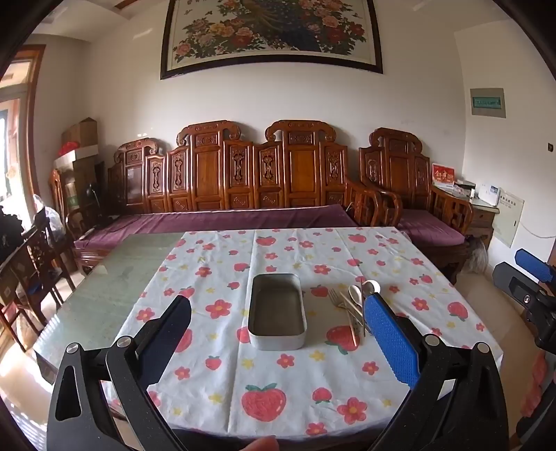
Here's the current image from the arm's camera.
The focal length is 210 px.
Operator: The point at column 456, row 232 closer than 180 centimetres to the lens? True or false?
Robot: true
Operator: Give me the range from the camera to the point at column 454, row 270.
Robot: About 114 centimetres from the camera.
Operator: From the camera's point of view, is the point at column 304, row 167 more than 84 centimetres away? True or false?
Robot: true
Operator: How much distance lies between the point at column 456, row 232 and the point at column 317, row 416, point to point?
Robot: Around 144 centimetres, point to point.
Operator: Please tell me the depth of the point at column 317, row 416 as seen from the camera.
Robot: Depth: 27 centimetres.
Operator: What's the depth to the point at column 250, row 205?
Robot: I'd say 157 centimetres.
